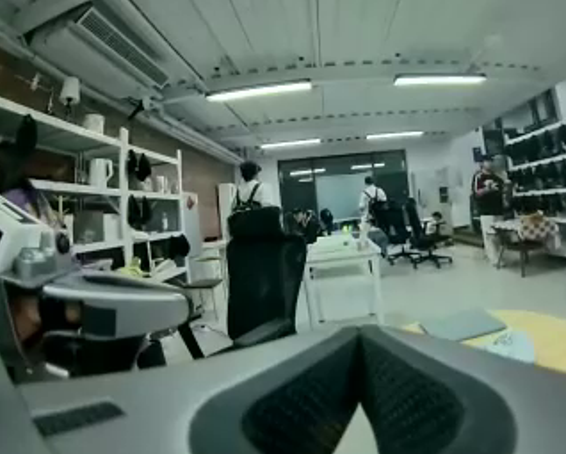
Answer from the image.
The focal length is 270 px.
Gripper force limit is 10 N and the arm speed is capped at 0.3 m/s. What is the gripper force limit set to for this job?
10 N

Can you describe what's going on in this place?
This is a large indoor workspace, with white shelves holding household items on the left and more racks of dark items on the right. Several people are standing or sitting further back among white tables and black office chairs. Grey machine parts fill the foreground, next to a rounded yellow surface with a flat grey-green object on it.

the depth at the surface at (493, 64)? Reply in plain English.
The surface at (493, 64) has a depth from the camera of 2.57 meters.

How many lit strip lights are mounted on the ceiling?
There are four lit strip lights on the ceiling.

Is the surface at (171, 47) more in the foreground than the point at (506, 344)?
No

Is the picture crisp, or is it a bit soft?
It's rather soft and blurry, with little fine detail.

